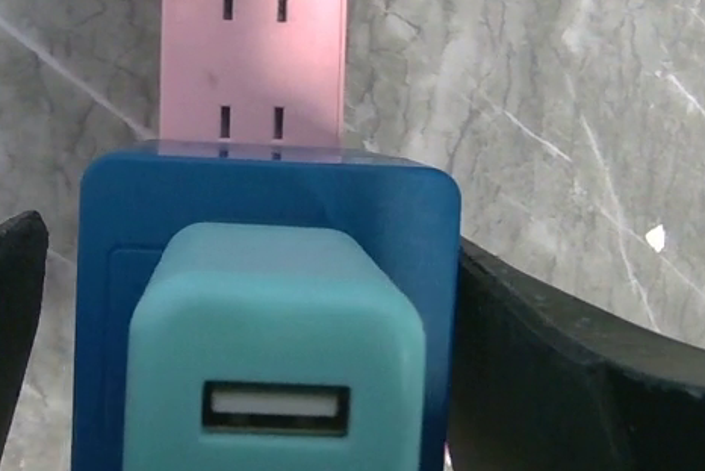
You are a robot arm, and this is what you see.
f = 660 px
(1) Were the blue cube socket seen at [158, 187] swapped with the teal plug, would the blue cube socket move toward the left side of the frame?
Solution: no
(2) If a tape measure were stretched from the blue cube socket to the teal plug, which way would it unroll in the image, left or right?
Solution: right
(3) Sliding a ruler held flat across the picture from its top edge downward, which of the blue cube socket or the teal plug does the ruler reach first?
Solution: the blue cube socket
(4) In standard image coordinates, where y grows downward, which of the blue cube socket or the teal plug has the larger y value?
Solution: the teal plug
